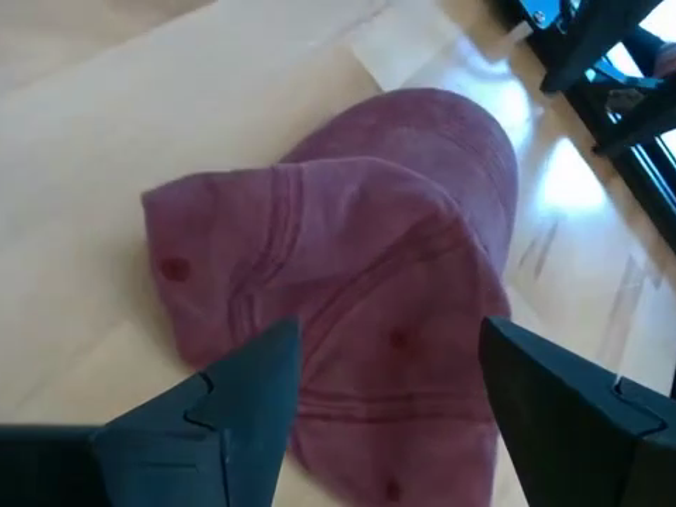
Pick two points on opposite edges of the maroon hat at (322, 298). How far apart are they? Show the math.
Real size ~ 14.0 cm
Opposite edges: (162, 298), (506, 298)
Size in the image = 506 - 162 = 344 px
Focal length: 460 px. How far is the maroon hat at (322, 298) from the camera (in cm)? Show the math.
Distance = focal length * real size / size in the image = 460 * 14.0 / 344 = 18.7 cm
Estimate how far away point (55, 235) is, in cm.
16.7
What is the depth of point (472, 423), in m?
0.192
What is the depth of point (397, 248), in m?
0.190
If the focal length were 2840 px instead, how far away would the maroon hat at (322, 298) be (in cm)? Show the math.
Distance = focal length * real size / size in the image = 2840 * 14.0 / 344 = 115.6 cm
